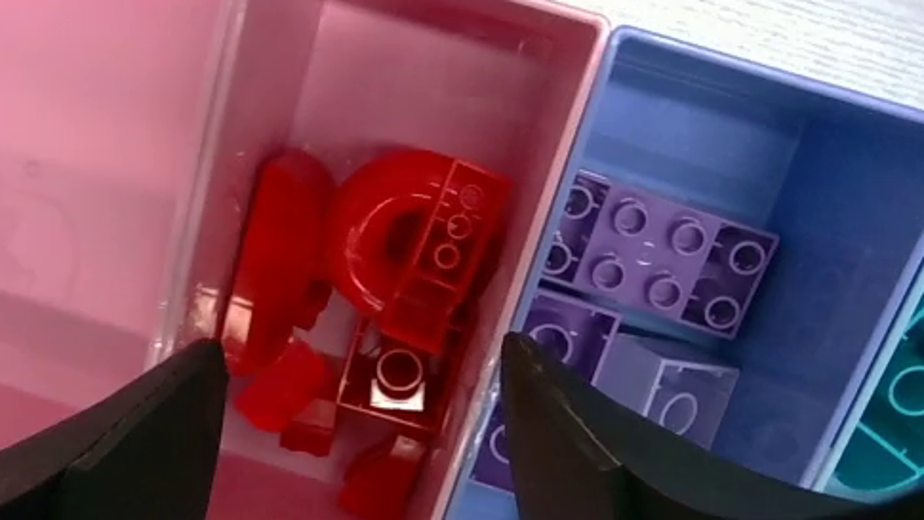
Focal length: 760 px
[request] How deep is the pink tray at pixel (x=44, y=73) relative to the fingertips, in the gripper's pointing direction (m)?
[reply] 0.109
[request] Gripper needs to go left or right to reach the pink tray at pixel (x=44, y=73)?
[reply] left
